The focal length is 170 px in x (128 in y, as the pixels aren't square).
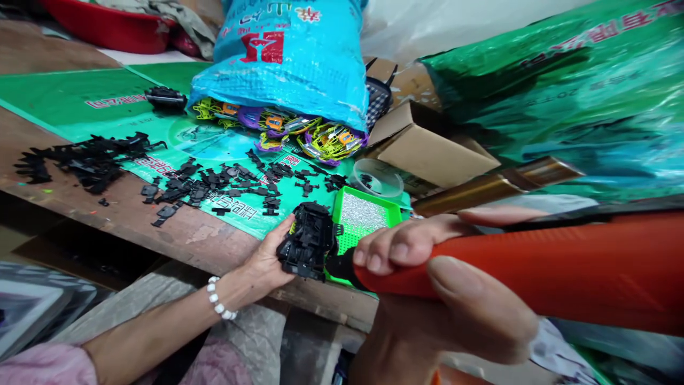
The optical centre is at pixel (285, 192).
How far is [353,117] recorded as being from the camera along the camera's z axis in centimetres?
41.8

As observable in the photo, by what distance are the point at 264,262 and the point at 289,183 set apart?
0.224 meters

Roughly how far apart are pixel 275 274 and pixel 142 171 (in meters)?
0.312

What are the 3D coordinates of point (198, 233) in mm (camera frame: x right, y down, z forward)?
(-136, 86, 262)

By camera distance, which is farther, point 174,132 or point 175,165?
point 174,132

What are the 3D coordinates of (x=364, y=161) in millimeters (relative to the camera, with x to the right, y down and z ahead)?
(222, -115, 468)

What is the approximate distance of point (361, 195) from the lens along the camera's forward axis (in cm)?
39.1

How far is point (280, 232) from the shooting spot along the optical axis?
0.239 metres

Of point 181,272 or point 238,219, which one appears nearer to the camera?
point 238,219

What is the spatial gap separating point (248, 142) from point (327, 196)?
269mm

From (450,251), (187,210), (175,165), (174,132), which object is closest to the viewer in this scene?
(450,251)

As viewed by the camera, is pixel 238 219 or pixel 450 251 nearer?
pixel 450 251

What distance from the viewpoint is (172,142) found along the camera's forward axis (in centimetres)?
36.0

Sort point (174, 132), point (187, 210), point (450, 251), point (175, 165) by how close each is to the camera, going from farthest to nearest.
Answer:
point (174, 132)
point (175, 165)
point (187, 210)
point (450, 251)

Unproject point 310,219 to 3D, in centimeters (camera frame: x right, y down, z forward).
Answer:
(4.5, 6.4, 29.6)

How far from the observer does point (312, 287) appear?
260mm

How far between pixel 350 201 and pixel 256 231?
0.734ft

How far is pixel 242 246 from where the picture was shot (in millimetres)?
269

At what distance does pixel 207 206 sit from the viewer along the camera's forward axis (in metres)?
0.291

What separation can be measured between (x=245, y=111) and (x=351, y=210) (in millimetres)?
380

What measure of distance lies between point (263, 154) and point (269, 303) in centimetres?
41.2

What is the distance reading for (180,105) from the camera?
0.444 meters

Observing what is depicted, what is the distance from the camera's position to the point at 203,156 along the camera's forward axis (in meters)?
0.358
